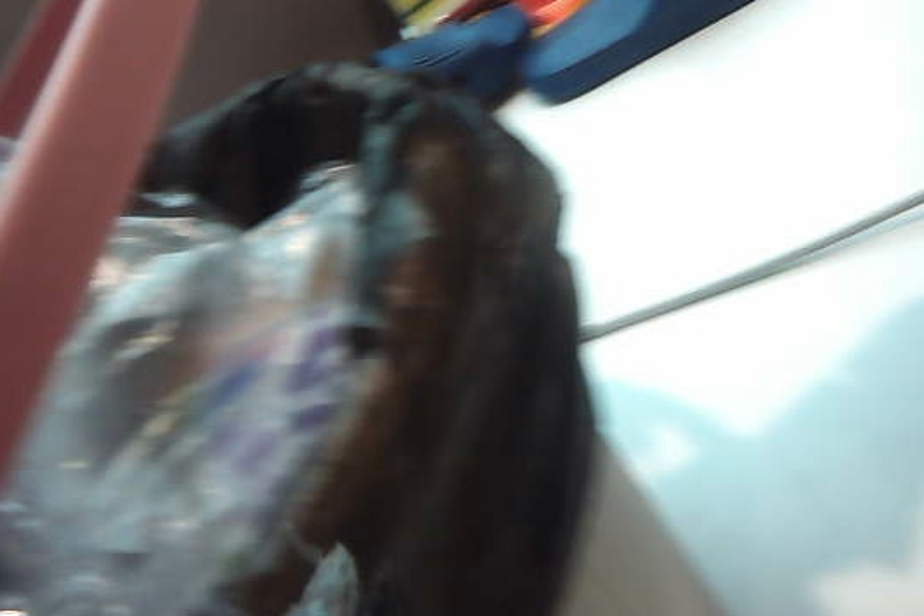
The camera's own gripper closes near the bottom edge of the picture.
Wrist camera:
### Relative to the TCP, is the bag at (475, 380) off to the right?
yes

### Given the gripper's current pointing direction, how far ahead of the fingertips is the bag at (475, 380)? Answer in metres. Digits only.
0.055

